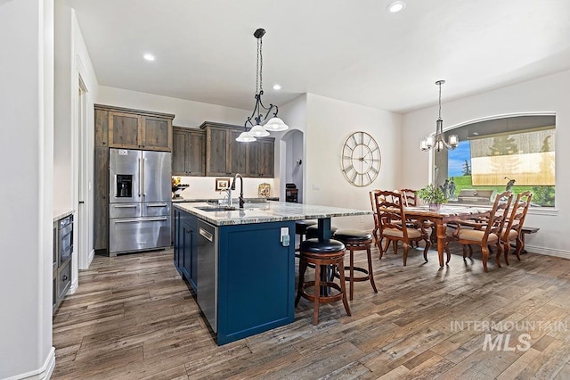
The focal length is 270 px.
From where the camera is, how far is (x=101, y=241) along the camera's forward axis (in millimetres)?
4457

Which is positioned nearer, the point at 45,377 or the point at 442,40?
the point at 45,377

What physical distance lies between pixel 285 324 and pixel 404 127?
6.19m

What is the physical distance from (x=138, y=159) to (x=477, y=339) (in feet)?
16.4

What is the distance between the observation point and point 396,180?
22.5ft

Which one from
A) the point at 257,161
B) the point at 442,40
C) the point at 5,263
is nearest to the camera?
the point at 5,263

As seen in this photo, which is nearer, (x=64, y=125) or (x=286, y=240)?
(x=286, y=240)

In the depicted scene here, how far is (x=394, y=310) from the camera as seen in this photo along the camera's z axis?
2.49 m

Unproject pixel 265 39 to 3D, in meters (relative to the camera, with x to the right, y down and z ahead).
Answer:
(-0.25, -1.92, 3.43)

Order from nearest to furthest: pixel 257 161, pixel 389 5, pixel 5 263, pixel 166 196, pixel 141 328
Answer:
pixel 5 263
pixel 141 328
pixel 389 5
pixel 166 196
pixel 257 161

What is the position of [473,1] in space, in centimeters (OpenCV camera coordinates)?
(189, -189, 268)

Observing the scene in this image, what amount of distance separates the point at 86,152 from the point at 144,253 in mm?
1826

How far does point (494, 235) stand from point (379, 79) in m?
3.05

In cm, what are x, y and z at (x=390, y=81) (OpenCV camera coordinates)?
(188, -193, 477)

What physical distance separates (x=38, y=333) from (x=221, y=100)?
5.09 metres

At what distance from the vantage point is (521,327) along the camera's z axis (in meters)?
2.21

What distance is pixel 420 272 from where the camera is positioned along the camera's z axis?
361 cm

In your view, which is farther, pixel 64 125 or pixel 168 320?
pixel 64 125

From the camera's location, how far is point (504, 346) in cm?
195

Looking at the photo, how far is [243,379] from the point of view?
160cm

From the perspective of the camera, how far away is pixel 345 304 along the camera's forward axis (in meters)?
2.38

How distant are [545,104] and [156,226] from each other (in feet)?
23.0

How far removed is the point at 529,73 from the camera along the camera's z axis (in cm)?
442
